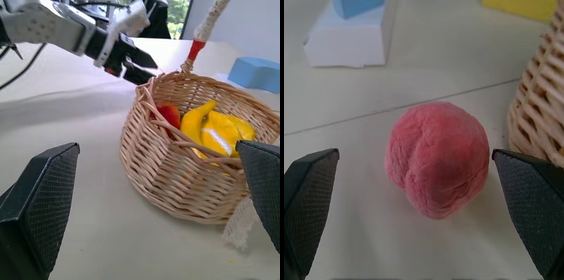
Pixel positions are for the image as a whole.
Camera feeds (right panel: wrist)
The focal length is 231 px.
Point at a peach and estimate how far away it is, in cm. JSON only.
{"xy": [437, 157], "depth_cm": 10.4}
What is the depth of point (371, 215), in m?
0.13
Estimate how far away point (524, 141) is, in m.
0.14
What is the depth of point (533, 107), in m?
0.13
